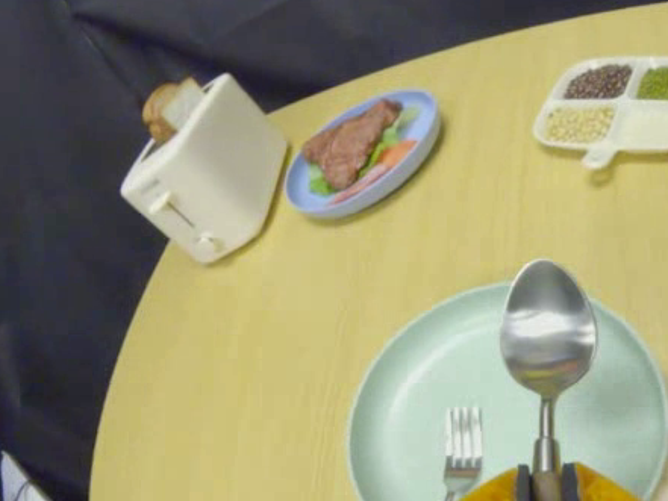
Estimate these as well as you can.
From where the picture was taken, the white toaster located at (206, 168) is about 20.8 inches away.
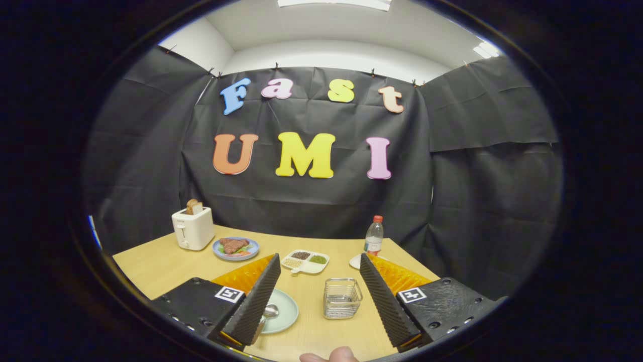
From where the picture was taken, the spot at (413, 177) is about 38.9 inches away.
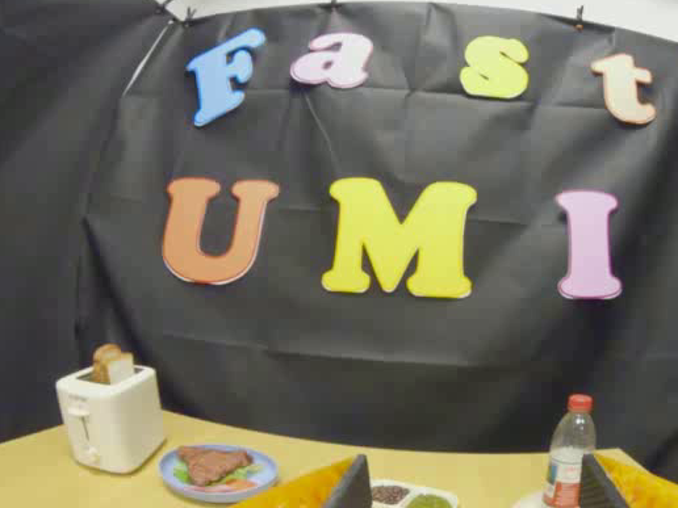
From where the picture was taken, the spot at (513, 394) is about 34.0 inches away.
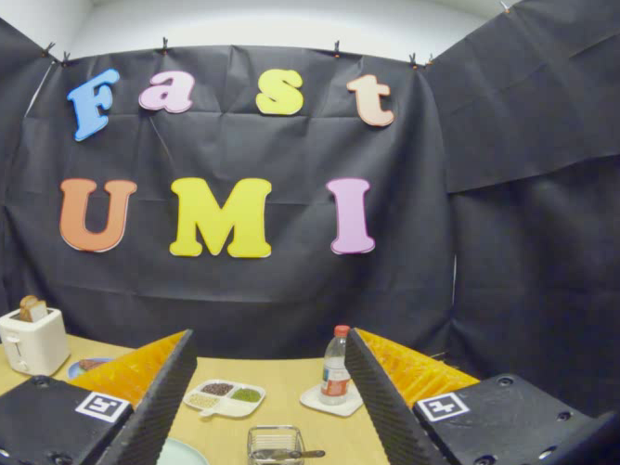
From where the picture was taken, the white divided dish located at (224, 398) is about 21.3 inches away.
